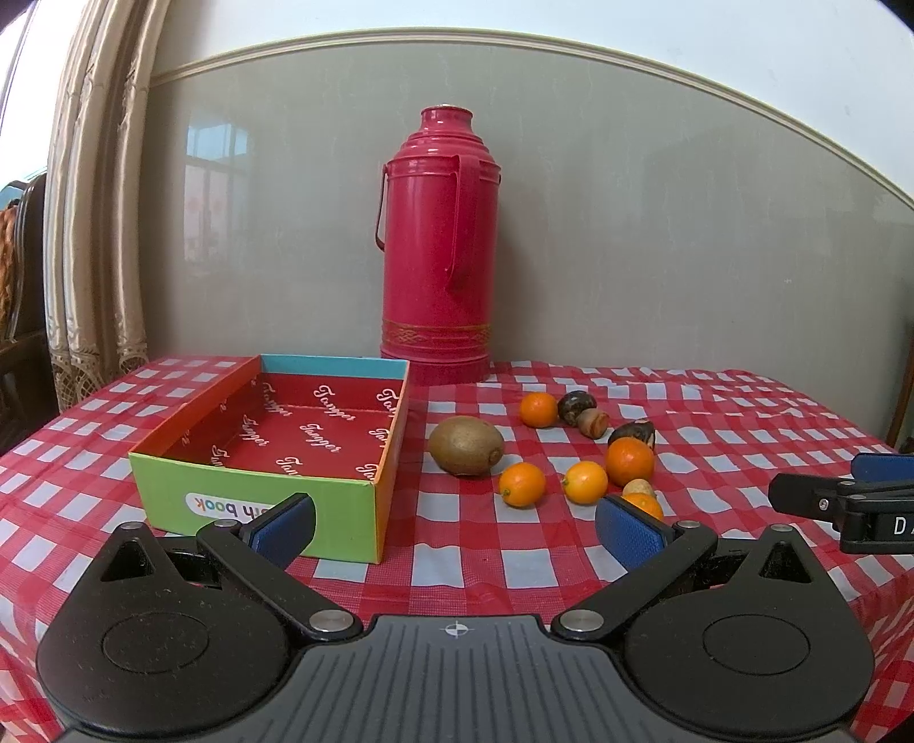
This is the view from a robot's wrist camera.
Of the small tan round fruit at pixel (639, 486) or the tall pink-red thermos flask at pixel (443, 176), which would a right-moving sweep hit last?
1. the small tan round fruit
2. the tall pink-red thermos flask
1
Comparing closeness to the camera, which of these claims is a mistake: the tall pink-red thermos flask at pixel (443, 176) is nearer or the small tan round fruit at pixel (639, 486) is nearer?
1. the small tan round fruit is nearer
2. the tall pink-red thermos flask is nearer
2
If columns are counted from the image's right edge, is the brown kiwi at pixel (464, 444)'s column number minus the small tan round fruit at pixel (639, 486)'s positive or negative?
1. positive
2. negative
1
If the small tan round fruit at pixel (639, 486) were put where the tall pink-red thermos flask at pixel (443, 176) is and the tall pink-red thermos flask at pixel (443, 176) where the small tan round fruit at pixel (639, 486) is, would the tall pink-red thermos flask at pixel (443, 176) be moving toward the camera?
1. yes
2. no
1
